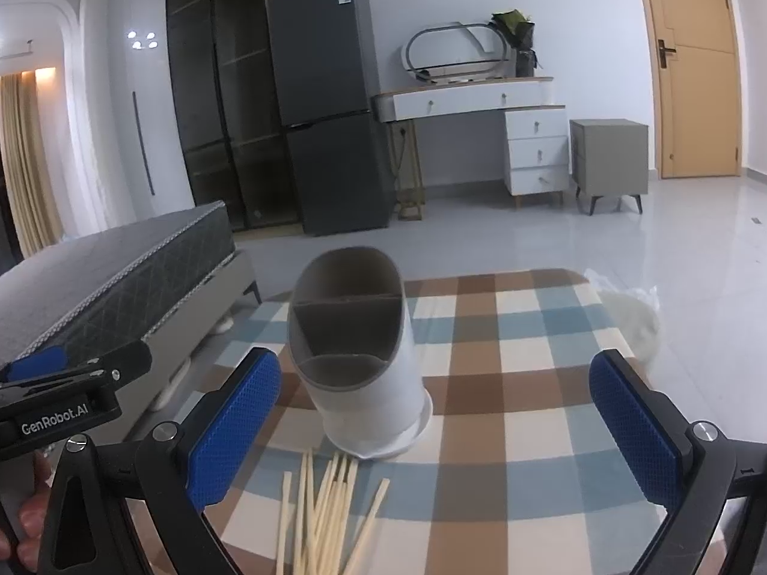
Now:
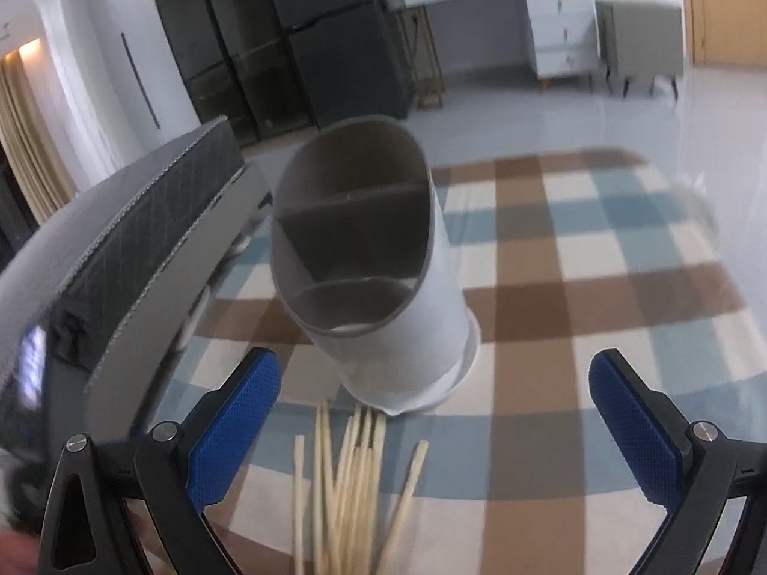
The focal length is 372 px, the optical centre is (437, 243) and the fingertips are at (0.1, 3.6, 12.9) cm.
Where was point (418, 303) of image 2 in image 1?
[389, 373]
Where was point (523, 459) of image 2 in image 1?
[461, 495]
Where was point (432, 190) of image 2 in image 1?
[403, 299]
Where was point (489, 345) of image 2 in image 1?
[439, 417]
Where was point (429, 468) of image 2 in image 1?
[389, 498]
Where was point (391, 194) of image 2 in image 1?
[375, 301]
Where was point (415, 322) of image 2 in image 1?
[386, 387]
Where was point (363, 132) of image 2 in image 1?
[359, 254]
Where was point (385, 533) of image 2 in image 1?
[352, 544]
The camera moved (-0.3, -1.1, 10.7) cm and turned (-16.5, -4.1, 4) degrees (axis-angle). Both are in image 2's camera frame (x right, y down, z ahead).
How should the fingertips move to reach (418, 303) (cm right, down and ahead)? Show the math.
Same point in image 1: (389, 373)
Lens distortion: too large to triangulate
Depth ≈ 19.5 cm
Right of the camera = (x - centre x) * depth / focal length = (418 - 437) * 19.5 / 372 = -1.0 cm
Down from the camera = (y - centre y) * depth / focal length = (303 - 243) * 19.5 / 372 = 3.1 cm
Offset = (right, down, depth) - fingertips = (-1.0, 3.1, 19.5) - (0.1, 3.6, 12.9) = (-1.1, -0.5, 6.6) cm
Between the fingers? no
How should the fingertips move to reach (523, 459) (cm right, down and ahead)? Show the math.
Same point in image 1: (461, 495)
Lens distortion: too large to triangulate
Depth ≈ 21.0 cm
Right of the camera ≈ 5.7 cm
Down from the camera ≈ 14.2 cm
Offset = (right, down, depth) - fingertips = (5.7, 14.2, 21.0) - (0.1, 3.6, 12.9) = (5.6, 10.6, 8.1) cm
Between the fingers? no
